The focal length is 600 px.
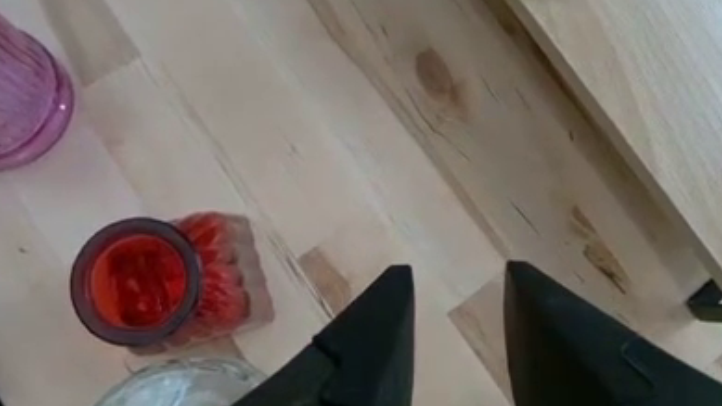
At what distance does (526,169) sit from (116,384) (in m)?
0.219

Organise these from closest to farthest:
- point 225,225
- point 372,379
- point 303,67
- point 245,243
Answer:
point 372,379 < point 225,225 < point 245,243 < point 303,67

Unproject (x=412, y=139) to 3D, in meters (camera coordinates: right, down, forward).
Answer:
(0.027, -0.032, 0.305)

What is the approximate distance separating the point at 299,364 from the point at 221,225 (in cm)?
18.0

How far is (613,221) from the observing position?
0.306 m

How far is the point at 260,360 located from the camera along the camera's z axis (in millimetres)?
285

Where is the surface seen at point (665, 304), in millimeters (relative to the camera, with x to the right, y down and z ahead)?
(157, 53, 301)

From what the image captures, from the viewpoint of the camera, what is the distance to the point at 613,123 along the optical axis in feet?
0.873

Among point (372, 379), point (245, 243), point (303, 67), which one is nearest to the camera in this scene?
point (372, 379)

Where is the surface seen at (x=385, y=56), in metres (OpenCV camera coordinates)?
(0.013, -0.076, 0.311)

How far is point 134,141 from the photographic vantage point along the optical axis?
29.6 cm

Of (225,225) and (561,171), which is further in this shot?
(561,171)

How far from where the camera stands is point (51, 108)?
28.0 cm

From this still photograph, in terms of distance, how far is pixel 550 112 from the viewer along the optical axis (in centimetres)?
31.2

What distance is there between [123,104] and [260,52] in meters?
0.071

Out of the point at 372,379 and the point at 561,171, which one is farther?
the point at 561,171

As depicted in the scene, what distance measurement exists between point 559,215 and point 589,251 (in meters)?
0.023

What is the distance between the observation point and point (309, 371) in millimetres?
68

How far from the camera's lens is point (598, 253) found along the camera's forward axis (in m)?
0.303

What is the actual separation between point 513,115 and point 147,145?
0.183 metres

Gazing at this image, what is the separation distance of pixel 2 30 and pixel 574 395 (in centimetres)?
26.0

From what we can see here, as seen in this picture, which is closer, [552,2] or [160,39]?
[552,2]

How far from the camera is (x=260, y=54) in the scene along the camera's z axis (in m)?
0.307
